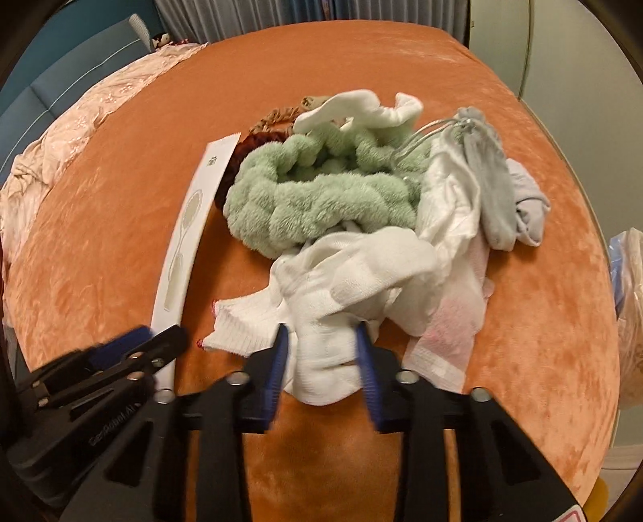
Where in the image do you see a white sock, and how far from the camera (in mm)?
(334,305), 104 mm

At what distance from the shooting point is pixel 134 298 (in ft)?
0.62

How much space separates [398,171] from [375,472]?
0.20 m

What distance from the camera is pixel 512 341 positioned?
13.3 centimetres

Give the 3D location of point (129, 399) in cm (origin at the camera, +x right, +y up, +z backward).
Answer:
(-7.4, -4.9, -6.3)

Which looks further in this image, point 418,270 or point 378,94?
point 378,94

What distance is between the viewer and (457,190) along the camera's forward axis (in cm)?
11.1

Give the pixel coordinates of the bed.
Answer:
(362, 52)

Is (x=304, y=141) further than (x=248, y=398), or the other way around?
(x=304, y=141)

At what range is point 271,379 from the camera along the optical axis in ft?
0.26

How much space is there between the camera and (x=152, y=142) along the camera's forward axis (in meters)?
0.34

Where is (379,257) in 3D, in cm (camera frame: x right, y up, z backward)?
(2.2, 0.5, -9.7)

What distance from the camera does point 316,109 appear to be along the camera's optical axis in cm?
15.3

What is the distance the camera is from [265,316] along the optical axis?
15.4 cm

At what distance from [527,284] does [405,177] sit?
5.19 inches

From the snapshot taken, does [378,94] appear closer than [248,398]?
No

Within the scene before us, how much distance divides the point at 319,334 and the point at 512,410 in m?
0.14

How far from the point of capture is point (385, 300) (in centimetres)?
10.8

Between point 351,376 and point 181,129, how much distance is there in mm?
456
